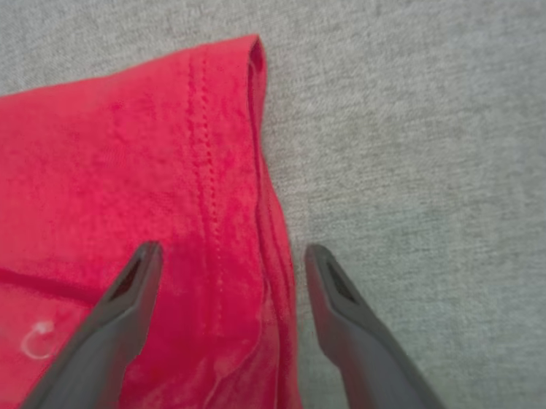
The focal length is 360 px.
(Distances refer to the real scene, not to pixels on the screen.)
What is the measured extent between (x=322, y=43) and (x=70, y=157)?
3.35 inches

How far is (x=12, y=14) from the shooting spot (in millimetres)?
122

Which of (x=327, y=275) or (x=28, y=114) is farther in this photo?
(x=28, y=114)

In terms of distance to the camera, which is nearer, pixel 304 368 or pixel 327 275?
pixel 327 275

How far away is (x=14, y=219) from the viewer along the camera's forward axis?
0.114m

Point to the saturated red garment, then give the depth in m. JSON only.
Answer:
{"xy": [44, 177], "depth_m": 0.111}

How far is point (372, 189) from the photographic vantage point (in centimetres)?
10.5

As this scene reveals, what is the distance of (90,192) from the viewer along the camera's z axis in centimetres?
10.8

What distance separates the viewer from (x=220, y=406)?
4.24 inches

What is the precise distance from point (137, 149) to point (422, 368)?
105 millimetres

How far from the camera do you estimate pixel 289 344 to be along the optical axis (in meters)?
0.108

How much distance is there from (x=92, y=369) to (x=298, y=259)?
0.065m

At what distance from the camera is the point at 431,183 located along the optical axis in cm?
10.3

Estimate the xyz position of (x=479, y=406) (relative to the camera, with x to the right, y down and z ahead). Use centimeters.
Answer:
(5.8, 5.7, 10.5)

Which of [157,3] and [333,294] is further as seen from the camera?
[157,3]

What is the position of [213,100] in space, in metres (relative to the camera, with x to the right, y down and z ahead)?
(-0.016, -0.028, 0.097)

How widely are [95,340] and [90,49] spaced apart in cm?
10.0

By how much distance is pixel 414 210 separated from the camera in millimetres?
104
